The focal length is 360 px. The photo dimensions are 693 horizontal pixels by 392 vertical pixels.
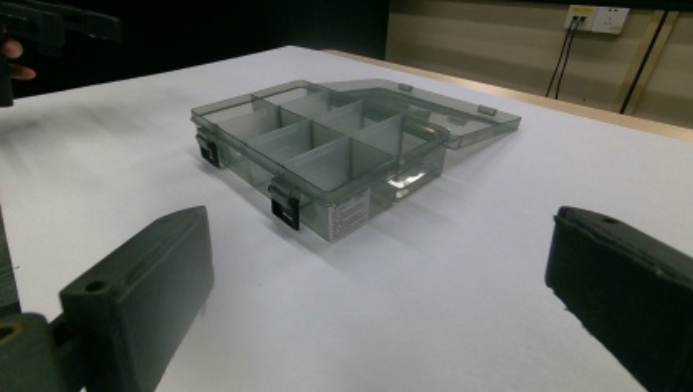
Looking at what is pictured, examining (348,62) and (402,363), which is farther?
(348,62)

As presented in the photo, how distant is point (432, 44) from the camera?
1.58 metres

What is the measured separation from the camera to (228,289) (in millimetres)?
200

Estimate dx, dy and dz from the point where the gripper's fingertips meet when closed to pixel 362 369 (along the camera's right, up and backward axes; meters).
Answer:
(-0.002, -0.073, -0.048)

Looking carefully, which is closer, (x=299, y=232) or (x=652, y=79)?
(x=299, y=232)

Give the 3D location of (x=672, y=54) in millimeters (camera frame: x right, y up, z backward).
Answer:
(1034, 446, -1120)

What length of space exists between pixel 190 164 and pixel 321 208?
169mm

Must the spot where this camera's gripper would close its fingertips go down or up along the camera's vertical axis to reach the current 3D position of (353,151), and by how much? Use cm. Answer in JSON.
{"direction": "up", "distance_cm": 4.0}

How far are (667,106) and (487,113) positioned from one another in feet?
4.03

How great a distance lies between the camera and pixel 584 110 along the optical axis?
0.47 meters

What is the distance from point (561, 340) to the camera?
0.17 m

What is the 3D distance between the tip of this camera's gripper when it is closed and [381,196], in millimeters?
134

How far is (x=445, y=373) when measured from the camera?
158 millimetres

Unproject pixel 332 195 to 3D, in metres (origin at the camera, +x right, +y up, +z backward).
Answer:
(-0.008, 0.000, -0.208)

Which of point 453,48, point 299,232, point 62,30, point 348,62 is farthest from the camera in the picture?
point 453,48

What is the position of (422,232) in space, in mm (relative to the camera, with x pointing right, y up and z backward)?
(51, -25, -238)

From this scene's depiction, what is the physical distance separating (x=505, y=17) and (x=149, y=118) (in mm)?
1390

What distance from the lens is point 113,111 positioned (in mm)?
434

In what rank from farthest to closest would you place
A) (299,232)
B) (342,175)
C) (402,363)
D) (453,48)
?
1. (453,48)
2. (342,175)
3. (299,232)
4. (402,363)

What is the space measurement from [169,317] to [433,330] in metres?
0.14

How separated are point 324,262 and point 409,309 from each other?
59mm

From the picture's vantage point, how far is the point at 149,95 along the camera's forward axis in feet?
1.58

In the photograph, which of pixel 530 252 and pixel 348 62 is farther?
pixel 348 62

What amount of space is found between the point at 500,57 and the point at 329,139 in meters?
1.40

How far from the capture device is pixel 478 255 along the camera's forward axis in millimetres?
219

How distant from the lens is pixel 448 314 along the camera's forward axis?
0.18m

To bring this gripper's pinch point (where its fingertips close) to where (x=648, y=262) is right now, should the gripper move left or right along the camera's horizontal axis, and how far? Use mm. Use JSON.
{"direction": "right", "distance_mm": 39}
